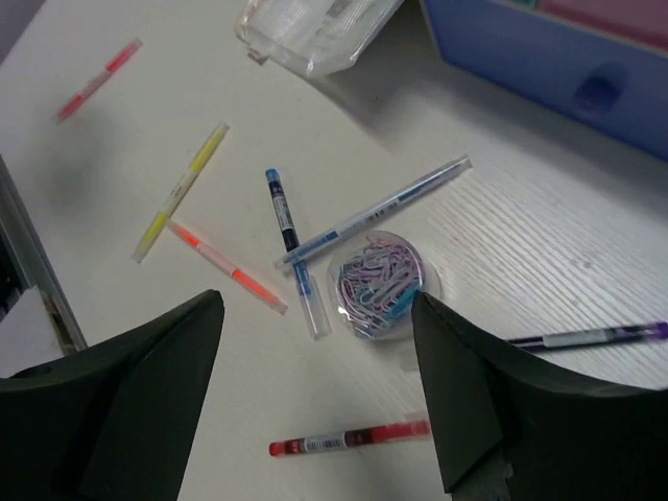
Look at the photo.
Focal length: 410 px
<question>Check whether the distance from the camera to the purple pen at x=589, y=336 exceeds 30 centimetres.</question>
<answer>no</answer>
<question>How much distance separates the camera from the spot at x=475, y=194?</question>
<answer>26.4 centimetres</answer>
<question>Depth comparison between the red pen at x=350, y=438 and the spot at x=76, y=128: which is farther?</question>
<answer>the spot at x=76, y=128</answer>
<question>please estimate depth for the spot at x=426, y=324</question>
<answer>13.2 centimetres</answer>
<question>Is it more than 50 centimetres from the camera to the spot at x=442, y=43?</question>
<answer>no</answer>
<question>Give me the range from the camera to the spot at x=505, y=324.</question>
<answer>23.9 centimetres</answer>
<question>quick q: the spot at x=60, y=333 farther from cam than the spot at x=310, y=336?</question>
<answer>yes</answer>
